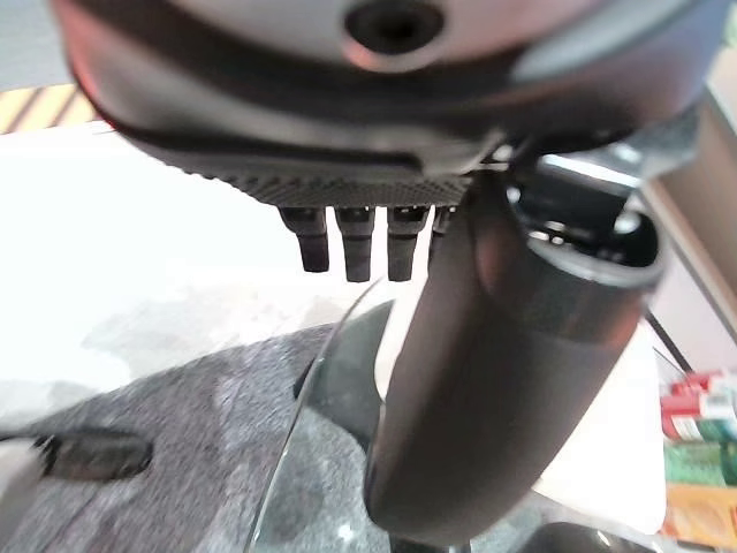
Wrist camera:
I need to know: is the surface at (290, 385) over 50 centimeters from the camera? Yes.
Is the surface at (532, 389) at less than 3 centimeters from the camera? No.
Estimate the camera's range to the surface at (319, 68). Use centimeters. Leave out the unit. 4.4
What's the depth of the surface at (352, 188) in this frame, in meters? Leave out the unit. 0.075
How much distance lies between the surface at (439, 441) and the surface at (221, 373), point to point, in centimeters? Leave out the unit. 57.8
